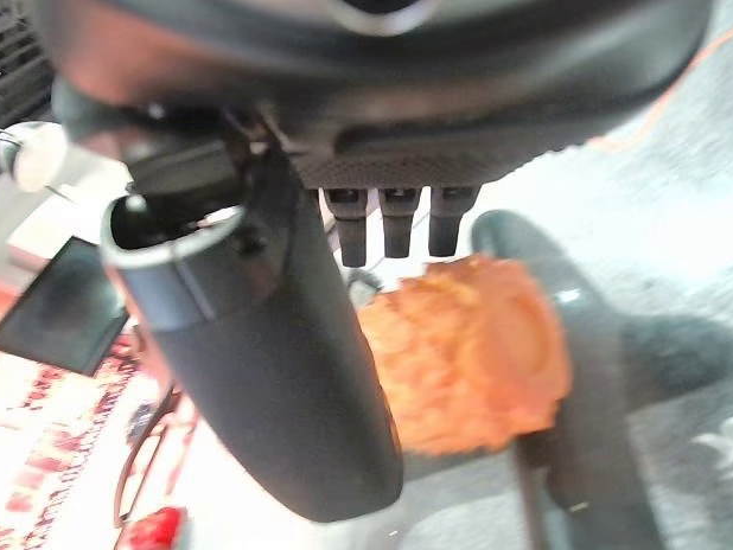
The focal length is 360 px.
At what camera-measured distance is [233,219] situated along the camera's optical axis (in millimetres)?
45

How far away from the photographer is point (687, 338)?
0.441ft

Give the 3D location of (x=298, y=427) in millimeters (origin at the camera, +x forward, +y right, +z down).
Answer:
(59, -12, 26)

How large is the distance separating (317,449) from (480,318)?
0.272ft

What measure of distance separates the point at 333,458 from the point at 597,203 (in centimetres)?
19.8

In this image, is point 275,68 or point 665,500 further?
point 665,500

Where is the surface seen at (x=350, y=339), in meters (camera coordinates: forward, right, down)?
(0.063, -0.003, 0.011)

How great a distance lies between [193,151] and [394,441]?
7.1 cm

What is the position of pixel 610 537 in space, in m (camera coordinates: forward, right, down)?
(0.127, 0.089, 0.096)

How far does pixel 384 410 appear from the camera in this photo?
0.251ft

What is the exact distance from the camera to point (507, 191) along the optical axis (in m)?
0.270

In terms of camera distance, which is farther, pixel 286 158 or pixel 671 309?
pixel 671 309

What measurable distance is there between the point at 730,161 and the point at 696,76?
5.7 centimetres

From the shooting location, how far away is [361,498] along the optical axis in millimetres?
74

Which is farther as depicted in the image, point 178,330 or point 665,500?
point 665,500

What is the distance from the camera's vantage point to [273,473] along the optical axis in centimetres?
6.4

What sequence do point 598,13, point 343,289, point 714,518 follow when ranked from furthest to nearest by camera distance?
point 714,518 → point 343,289 → point 598,13

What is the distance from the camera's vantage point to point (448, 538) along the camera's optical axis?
0.619 feet

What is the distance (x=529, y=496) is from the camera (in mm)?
162

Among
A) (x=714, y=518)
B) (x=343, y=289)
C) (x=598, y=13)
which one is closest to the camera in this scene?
(x=598, y=13)

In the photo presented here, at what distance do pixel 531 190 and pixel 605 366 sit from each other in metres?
0.133

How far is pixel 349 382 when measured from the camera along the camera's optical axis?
0.062m

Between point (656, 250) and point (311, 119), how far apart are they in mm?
173
